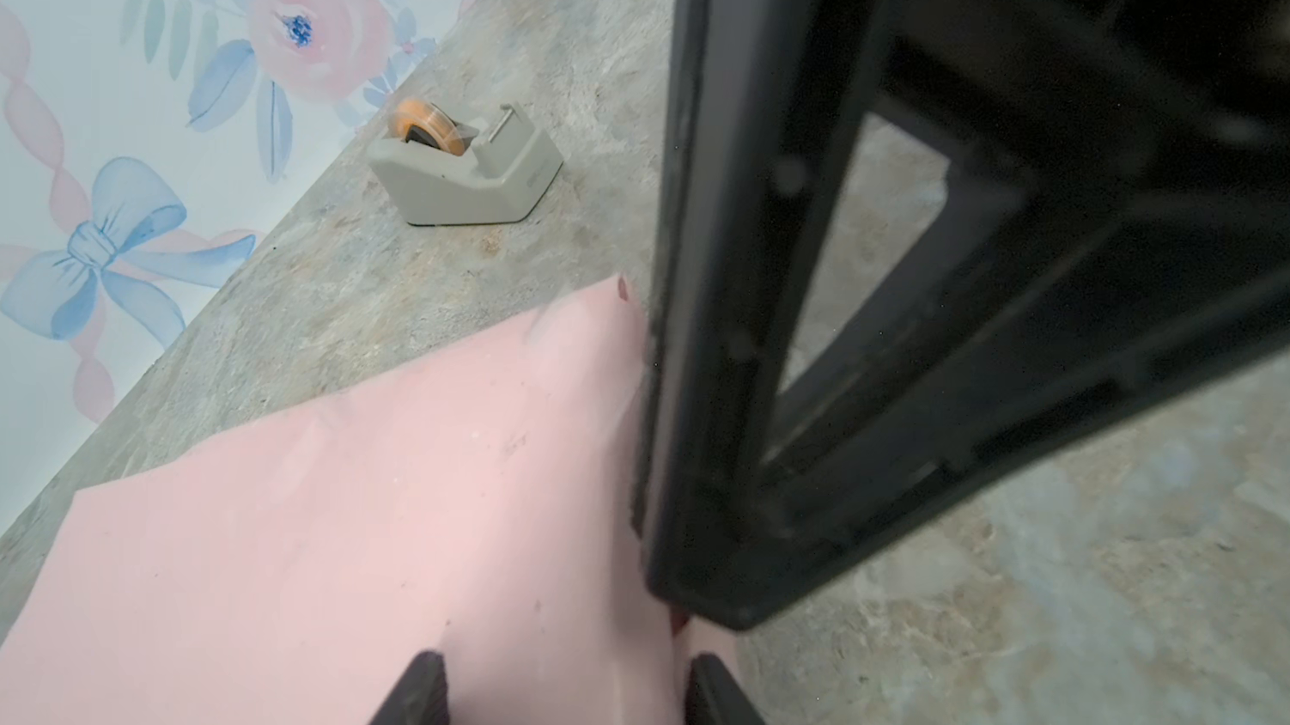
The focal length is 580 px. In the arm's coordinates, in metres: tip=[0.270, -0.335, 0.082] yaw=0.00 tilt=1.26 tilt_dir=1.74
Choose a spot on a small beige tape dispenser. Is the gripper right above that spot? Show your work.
Small beige tape dispenser: at (462, 168)
Spot straight below the gripper: (567, 685)
Gap right in the image ≈ -0.083 m
Gap up in the image ≈ 0.269 m
Image right, in the arm's axes = (cos(yaw), sin(yaw)) = (cos(0.00), sin(0.00)) = (1.000, 0.000)
Image up, in the arm's axes = (-sin(yaw), cos(yaw)) = (0.000, 1.000)
Move = gap right × image right + gap up × image up = -0.083 × (1.000, 0.000) + 0.269 × (0.000, 1.000) = (-0.083, 0.269) m
New position = tip + move = (0.270, -0.335) + (-0.083, 0.269) = (0.187, -0.066) m
Distance to move = √((-0.083)² + 0.269²) = 0.282 m
Lined up (within 0.02 m)? 0.282 ≥ 0.02, so no
